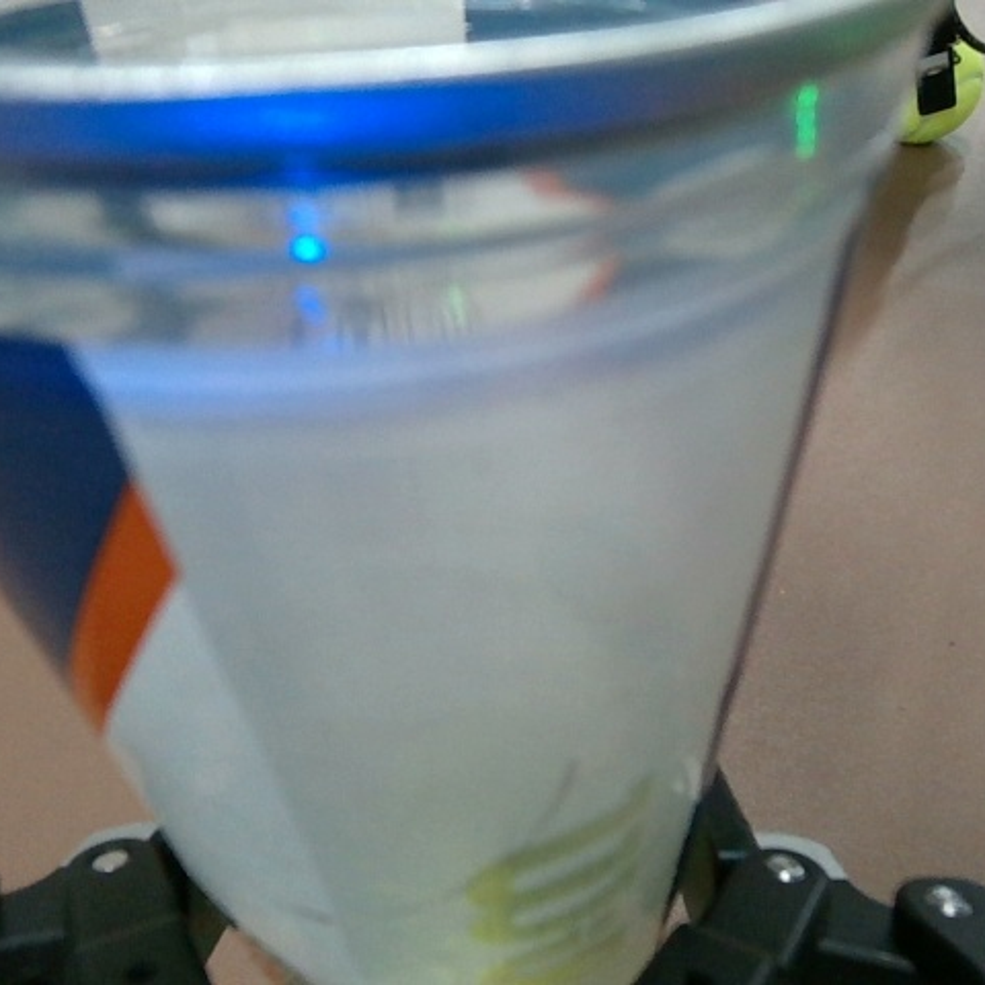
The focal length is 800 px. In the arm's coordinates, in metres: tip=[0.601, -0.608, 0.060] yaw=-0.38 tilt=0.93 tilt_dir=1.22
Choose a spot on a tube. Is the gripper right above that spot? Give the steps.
Tube: at (475, 514)
Spot straight below the gripper: (471, 802)
Error right in the image ≈ 0.006 m
Error up in the image ≈ 0.020 m
Image right, in the arm's axes = (cos(yaw), sin(yaw)) = (cos(-0.38), sin(-0.38)) = (0.929, -0.371)
Image up, in the arm's axes = (-sin(yaw), cos(yaw)) = (0.371, 0.929)
Move = error right × image right + error up × image up = 0.006 × (0.929, -0.371) + 0.020 × (0.371, 0.929) = (0.013, 0.016) m
Target = tip + move = (0.601, -0.608) + (0.013, 0.016) = (0.614, -0.592) m
Distance to move = √(0.013² + 0.016²) = 0.021 m
Lined up (within 0.02 m)? 0.021 ≥ 0.02, so no
